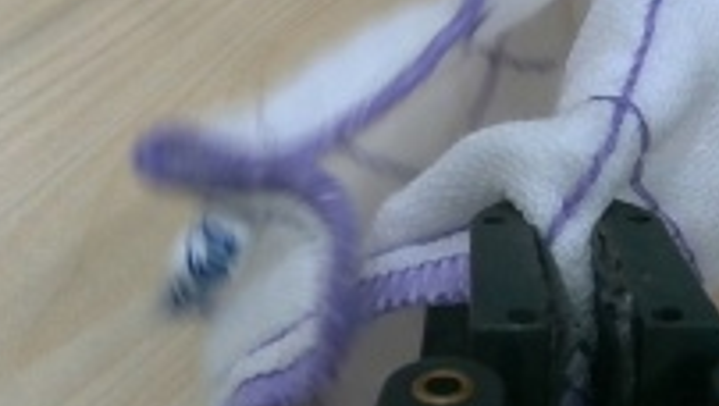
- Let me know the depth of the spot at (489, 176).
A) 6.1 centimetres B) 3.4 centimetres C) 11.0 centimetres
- C
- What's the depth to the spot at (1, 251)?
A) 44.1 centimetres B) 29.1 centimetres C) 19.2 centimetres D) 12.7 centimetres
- C
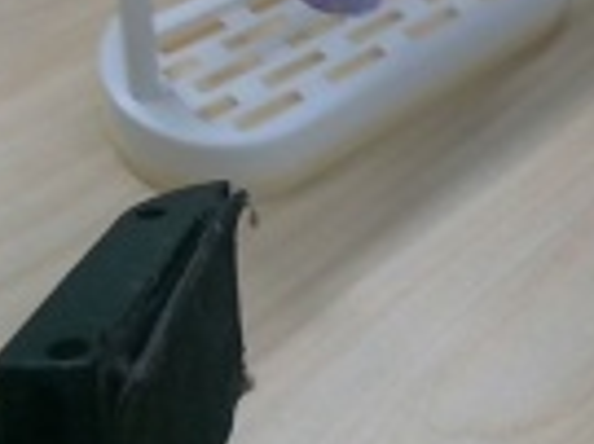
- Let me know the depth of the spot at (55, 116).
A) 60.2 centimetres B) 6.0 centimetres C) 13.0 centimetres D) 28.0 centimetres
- D
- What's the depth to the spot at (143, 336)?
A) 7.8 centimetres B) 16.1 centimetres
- A
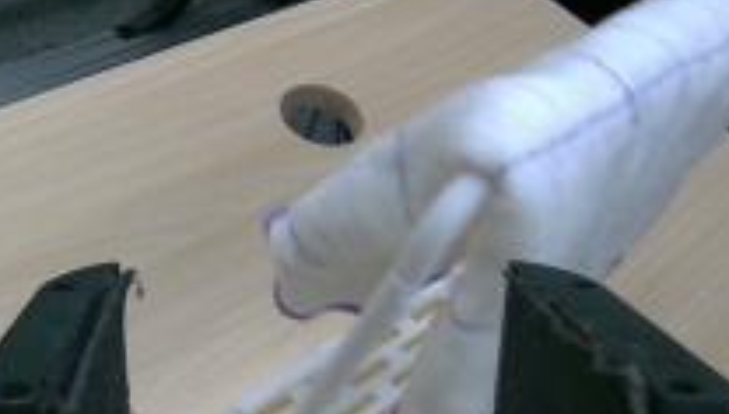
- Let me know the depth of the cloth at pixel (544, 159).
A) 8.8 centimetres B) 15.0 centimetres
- B
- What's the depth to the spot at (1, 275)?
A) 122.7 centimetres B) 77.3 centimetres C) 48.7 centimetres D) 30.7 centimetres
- D
